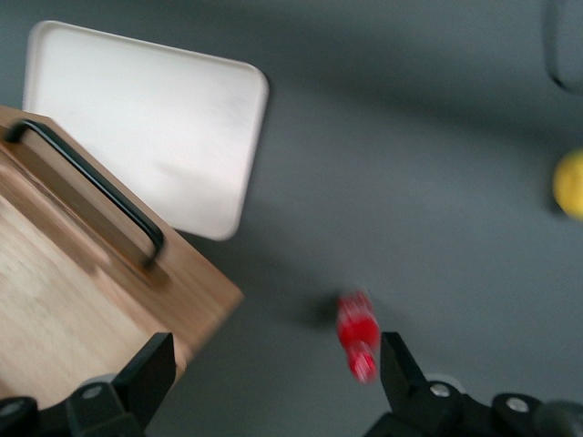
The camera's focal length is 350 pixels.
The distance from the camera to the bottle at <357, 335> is 41.5 cm.
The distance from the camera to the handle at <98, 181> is 28.7 cm.
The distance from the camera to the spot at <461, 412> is 8.9 cm.
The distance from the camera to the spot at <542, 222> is 50.6 cm.
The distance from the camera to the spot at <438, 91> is 49.8 cm.
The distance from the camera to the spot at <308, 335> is 57.1 cm.
